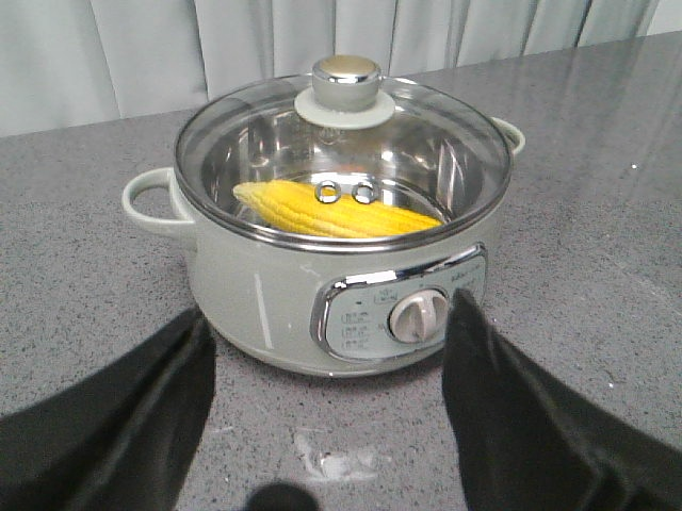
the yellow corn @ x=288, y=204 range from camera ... 400mm
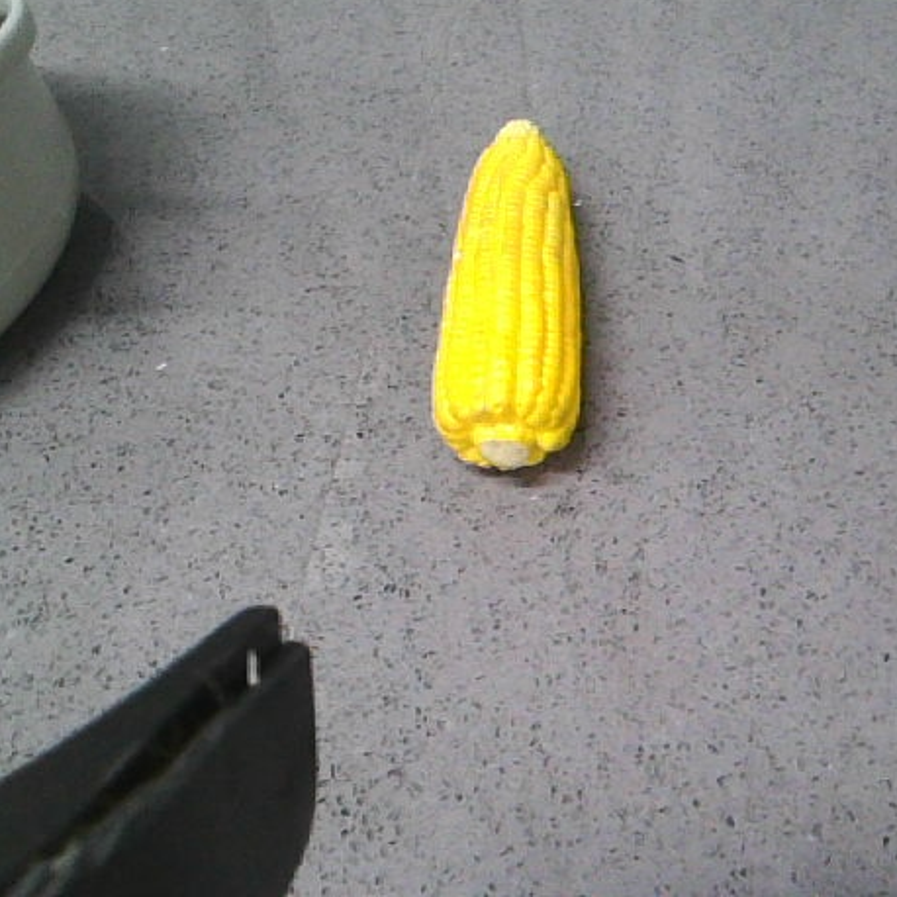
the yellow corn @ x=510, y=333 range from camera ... 327mm
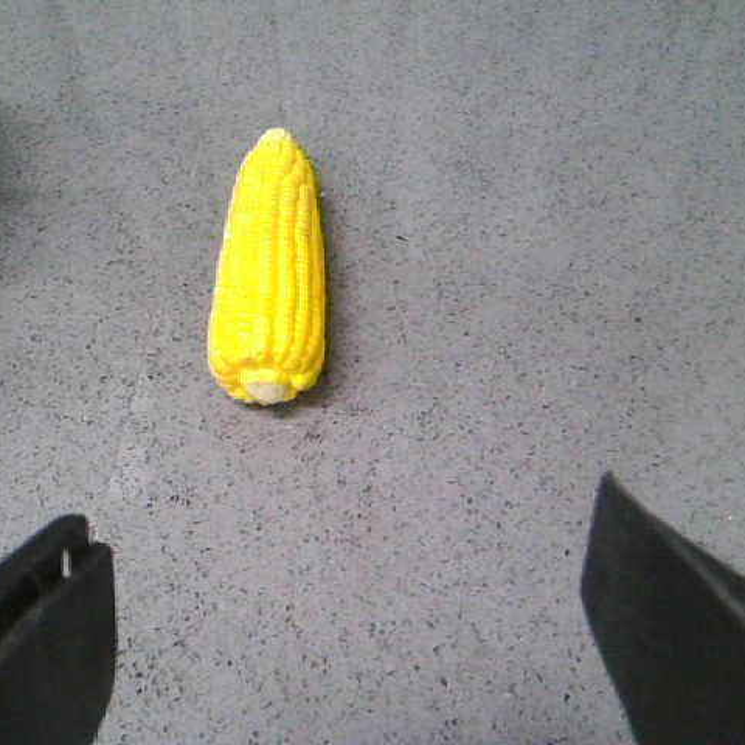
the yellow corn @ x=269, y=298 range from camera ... 328mm
